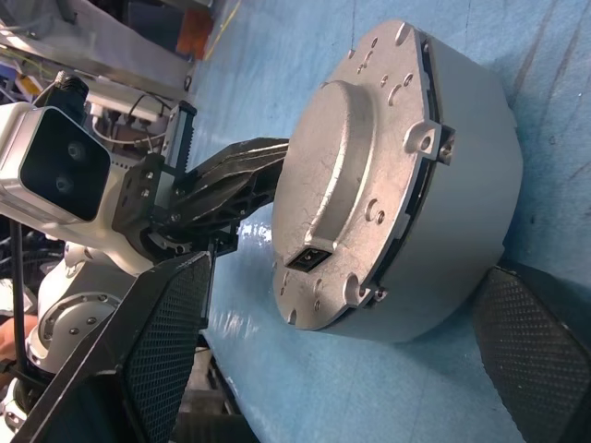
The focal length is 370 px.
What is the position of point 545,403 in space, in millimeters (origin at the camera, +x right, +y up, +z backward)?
(46, -33, -66)

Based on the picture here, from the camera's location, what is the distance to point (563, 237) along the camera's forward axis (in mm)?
88

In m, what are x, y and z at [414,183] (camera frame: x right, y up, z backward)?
(0.025, 0.008, -0.076)

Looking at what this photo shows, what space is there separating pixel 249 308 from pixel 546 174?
0.672 ft

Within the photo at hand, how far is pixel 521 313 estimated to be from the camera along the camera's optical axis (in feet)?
0.243

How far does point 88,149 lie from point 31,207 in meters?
0.034

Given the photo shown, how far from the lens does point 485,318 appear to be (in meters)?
0.082

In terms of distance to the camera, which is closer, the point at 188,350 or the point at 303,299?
the point at 188,350

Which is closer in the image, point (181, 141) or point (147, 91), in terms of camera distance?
point (181, 141)

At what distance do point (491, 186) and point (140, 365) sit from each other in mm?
79

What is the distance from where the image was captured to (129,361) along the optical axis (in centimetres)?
5.9

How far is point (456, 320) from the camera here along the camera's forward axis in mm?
107

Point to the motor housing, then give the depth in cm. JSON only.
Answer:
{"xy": [466, 174], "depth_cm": 7.8}

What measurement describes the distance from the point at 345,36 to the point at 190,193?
133 mm

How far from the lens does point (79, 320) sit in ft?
0.706

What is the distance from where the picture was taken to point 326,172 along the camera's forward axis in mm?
93

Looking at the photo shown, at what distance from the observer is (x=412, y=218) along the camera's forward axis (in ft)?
0.249

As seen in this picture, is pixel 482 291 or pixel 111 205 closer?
pixel 482 291
